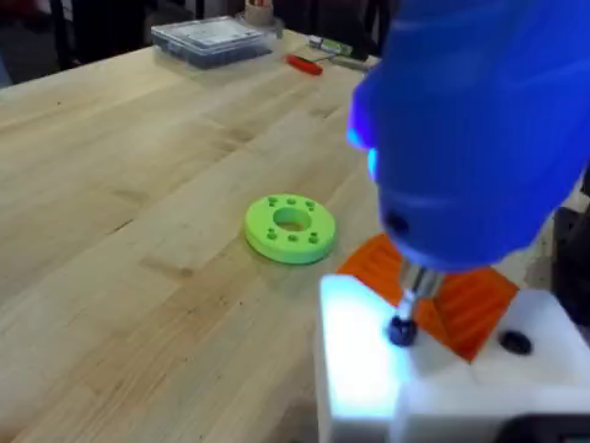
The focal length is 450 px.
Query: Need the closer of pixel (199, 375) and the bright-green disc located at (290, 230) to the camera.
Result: pixel (199, 375)
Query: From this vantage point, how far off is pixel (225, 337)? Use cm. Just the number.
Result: 33.6
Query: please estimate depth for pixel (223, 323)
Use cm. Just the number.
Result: 34.6
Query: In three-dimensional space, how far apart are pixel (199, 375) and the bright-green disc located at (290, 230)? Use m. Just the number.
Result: 0.177
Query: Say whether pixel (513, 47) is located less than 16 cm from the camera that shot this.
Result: yes
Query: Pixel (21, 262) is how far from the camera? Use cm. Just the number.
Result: 36.4
